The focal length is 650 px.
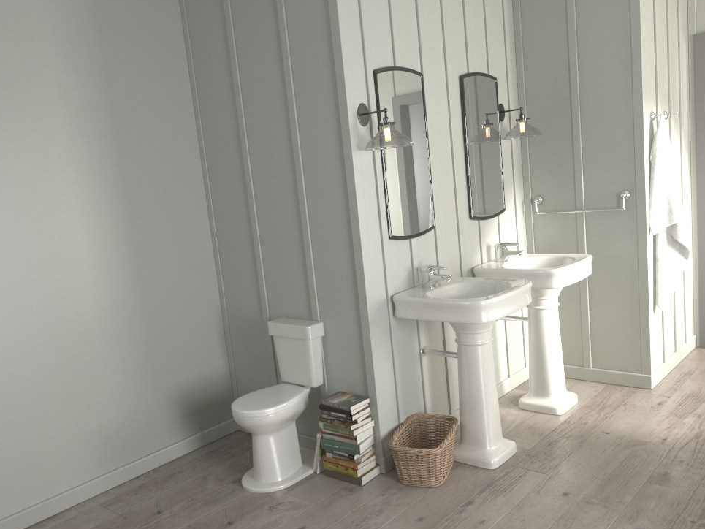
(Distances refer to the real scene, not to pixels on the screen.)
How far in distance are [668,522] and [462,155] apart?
215cm

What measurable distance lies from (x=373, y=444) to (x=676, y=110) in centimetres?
303

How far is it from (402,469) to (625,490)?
993 millimetres

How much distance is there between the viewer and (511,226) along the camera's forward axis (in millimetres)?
4332

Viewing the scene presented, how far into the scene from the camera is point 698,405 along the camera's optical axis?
12.6 feet

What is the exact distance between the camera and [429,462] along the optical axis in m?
3.08

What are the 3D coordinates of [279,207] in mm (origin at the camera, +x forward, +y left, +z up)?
(3484, 396, 306)

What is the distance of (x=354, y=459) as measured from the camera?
3.18 metres

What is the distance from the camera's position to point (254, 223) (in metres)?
3.62

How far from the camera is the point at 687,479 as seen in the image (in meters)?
3.02

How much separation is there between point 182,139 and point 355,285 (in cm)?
141

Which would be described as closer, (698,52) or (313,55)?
(313,55)

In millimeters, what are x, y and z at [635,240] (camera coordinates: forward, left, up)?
(4076, -1720, 143)

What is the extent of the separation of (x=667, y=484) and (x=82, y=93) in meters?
3.39

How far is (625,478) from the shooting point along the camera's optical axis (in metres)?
3.08

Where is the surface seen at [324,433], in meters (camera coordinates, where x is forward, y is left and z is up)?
(3.29, 0.14, -0.87)

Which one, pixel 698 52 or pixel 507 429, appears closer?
pixel 507 429

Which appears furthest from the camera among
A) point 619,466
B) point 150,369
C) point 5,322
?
point 150,369

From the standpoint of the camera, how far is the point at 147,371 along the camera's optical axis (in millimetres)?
3568

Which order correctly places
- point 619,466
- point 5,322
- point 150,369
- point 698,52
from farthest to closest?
1. point 698,52
2. point 150,369
3. point 619,466
4. point 5,322

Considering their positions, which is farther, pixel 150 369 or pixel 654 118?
pixel 654 118

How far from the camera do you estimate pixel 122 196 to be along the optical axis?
3.44 metres

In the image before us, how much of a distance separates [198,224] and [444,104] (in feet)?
5.21
